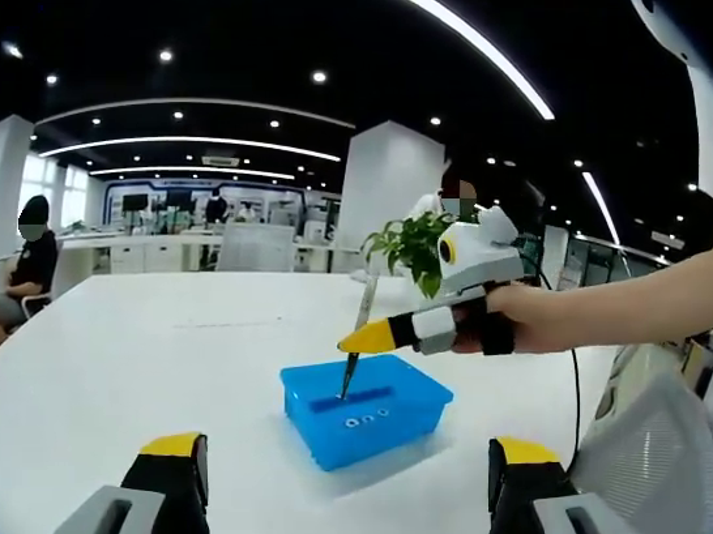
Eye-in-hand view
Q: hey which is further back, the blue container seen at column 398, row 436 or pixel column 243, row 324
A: pixel column 243, row 324
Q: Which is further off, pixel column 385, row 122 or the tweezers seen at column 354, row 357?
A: pixel column 385, row 122
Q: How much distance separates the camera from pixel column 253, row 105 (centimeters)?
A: 309
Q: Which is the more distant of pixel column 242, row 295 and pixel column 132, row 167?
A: pixel column 132, row 167
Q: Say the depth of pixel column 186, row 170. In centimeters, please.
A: 428
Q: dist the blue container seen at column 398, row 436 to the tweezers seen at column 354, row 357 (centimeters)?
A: 11
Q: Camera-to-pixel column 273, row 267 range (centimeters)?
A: 165
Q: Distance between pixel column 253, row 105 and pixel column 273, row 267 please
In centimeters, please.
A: 279
